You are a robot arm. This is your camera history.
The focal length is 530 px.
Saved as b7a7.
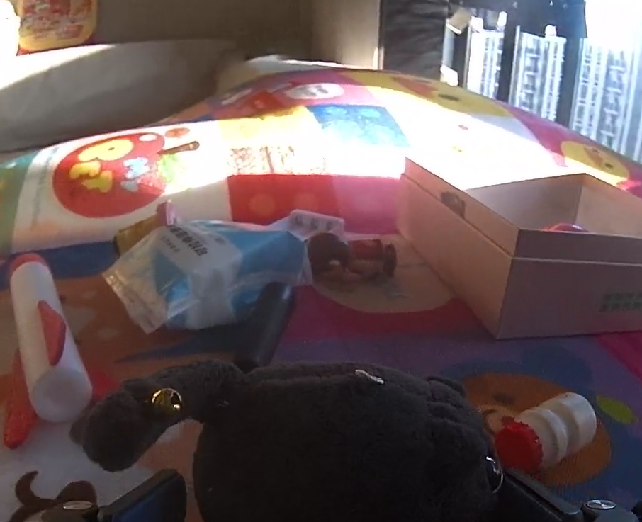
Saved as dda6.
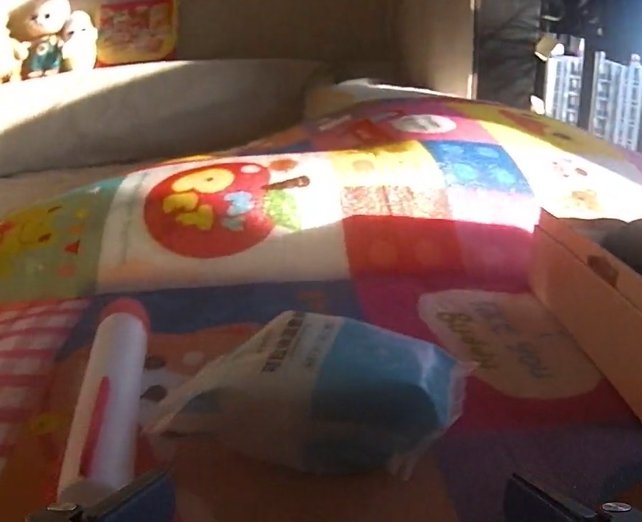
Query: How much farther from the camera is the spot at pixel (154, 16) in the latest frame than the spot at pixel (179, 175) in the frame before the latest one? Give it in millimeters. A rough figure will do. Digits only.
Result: 960
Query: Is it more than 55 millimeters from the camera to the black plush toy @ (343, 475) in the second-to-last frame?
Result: yes
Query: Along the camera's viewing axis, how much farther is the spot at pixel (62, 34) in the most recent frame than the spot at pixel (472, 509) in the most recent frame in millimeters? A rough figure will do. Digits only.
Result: 1189
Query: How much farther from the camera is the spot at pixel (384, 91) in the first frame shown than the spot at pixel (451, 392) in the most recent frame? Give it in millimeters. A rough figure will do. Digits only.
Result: 442
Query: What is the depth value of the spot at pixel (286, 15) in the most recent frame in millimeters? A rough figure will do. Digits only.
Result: 1493
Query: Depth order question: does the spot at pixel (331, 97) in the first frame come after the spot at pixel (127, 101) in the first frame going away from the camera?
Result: no
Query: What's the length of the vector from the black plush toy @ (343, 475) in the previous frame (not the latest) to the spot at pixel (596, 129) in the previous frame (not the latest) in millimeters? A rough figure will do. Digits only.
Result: 3151
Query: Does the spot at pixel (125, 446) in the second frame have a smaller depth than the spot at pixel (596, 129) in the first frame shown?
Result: yes
